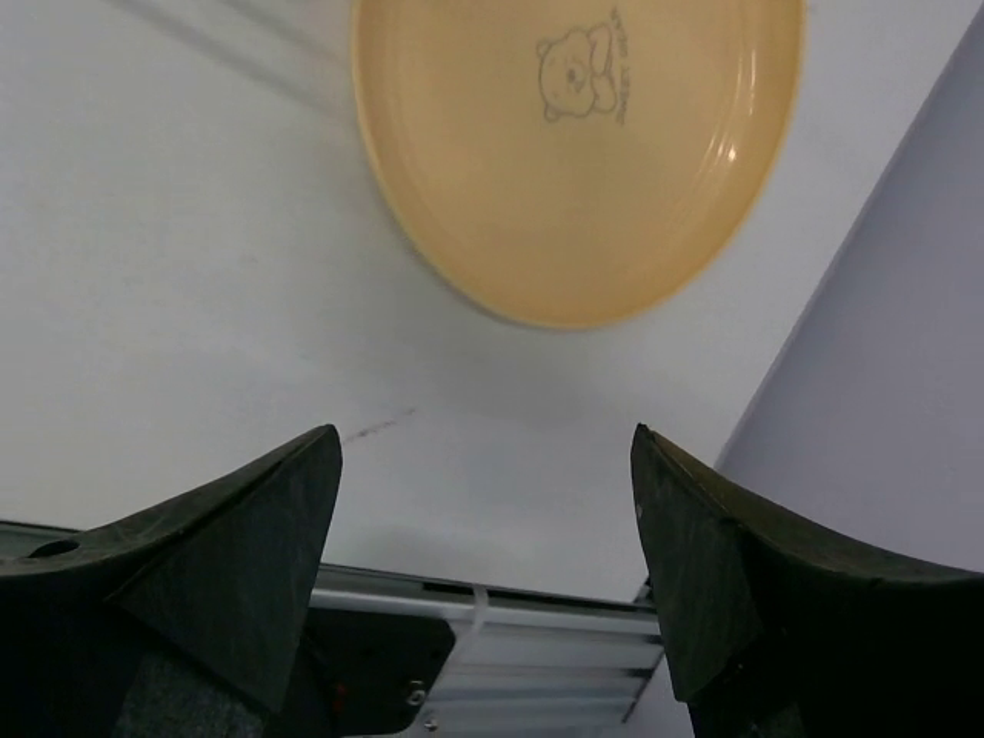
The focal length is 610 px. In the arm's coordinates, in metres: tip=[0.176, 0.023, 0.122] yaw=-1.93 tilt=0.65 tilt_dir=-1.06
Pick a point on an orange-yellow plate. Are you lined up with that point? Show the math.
Orange-yellow plate: at (572, 152)
Going straight down, the gripper lands at: (371, 313)
Offset right in the image ~ 0.089 m
Offset up in the image ~ 0.059 m
Image right, in the arm's axes = (cos(yaw), sin(yaw)) = (cos(-1.93), sin(-1.93)) = (-0.352, -0.936)
Image up, in the arm's axes = (-sin(yaw), cos(yaw)) = (0.936, -0.352)
Move = offset right * image right + offset up * image up = 0.089 * (-0.352, -0.936) + 0.059 * (0.936, -0.352) = (0.024, -0.104) m
New position = tip + move = (0.176, 0.023) + (0.024, -0.104) = (0.200, -0.081) m
Distance to move = sqrt(0.024**2 + (-0.104)**2) = 0.107 m
Lined up (within 0.02 m)? 0.107 >= 0.02, so no
